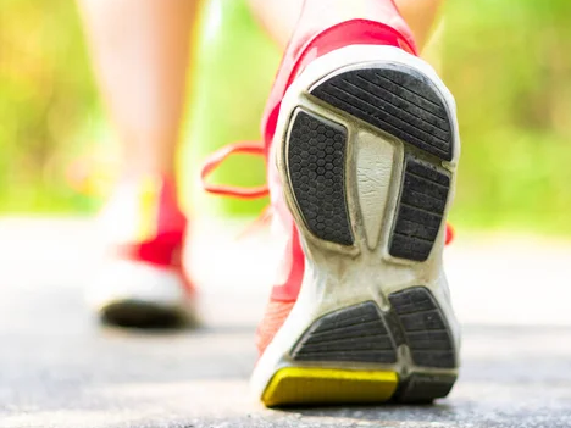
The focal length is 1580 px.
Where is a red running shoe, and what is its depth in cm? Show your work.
Position in the image: (143, 259)
Edge pixels: (143, 178), (143, 327)
Size in pixels = 327 − 178 = 149 px
Real size ≈ 11.3 cm
Depth = focal length × real size / size in pixels = 1580 × 11.3 / 149 = 119.8 cm
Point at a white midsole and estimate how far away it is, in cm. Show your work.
Position in the image: (367, 255)
Edge pixels: (341, 367), (370, 45)
Size in pixels = √((370 − 341)² + (367 − 45)²) = 323 px
Real size ≈ 16.8 cm
Depth = focal length × real size / size in pixels = 1580 × 16.8 / 323 = 82.2 cm
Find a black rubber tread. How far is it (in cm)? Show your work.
Position in the image: (394, 105)
Edge pixels: (328, 78), (452, 131)
Size in pixels = √((452 − 328)² + (131 − 78)²) = 135 px
Real size ≈ 6.7 cm
Depth = focal length × real size / size in pixels = 1580 × 6.7 / 135 = 78.4 cm
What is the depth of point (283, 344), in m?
0.822
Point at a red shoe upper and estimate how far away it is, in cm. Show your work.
Position in the image: (147, 224)
Edge pixels: (123, 182), (189, 290)
Size in pixels = √((189 − 123)² + (290 − 182)²) = 127 px
Real size ≈ 9.7 cm
Depth = focal length × real size / size in pixels = 1580 × 9.7 / 127 = 120.7 cm
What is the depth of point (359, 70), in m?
0.784
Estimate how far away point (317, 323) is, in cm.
82.3
